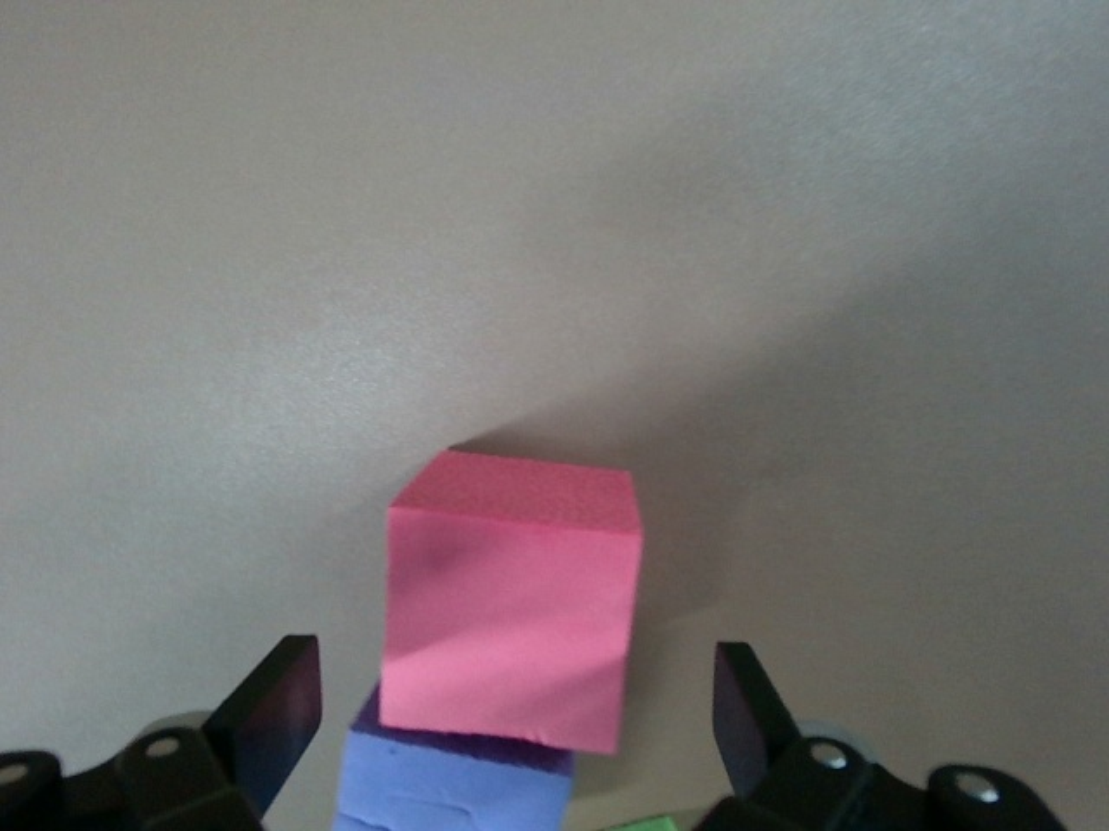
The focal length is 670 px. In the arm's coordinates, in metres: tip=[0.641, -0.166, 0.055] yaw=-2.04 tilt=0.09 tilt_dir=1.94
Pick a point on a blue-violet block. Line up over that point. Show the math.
Blue-violet block: at (461, 788)
Spot straight below the gripper: (518, 675)
Error right in the image ≈ -0.016 m
Error up in the image ≈ -0.033 m
Image right, in the arm's axes = (cos(yaw), sin(yaw)) = (cos(-2.04), sin(-2.04)) = (-0.452, -0.892)
Image up, in the arm's axes = (-sin(yaw), cos(yaw)) = (0.892, -0.452)
Move = error right × image right + error up × image up = -0.016 × (-0.452, -0.892) + (-0.033) × (0.892, -0.452) = (-0.022, 0.029) m
New position = tip + move = (0.641, -0.166) + (-0.022, 0.029) = (0.619, -0.137) m
Distance to move = √((-0.022)² + 0.029²) = 0.036 m
Lined up before moving (within 0.02 m)? 0.036 ≥ 0.02, so no
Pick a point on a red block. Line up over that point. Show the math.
Red block: at (513, 598)
Spot straight below the gripper: (518, 675)
Error right in the image ≈ -0.001 m
Error up in the image ≈ 0.021 m
Image right, in the arm's axes = (cos(yaw), sin(yaw)) = (cos(-2.04), sin(-2.04)) = (-0.452, -0.892)
Image up, in the arm's axes = (-sin(yaw), cos(yaw)) = (0.892, -0.452)
Move = error right × image right + error up × image up = -0.001 × (-0.452, -0.892) + 0.021 × (0.892, -0.452) = (0.019, -0.009) m
New position = tip + move = (0.641, -0.166) + (0.019, -0.009) = (0.660, -0.175) m
Distance to move = √(0.019² + (-0.009)²) = 0.021 m
Lined up before moving (within 0.02 m)? 0.021 ≥ 0.02, so no
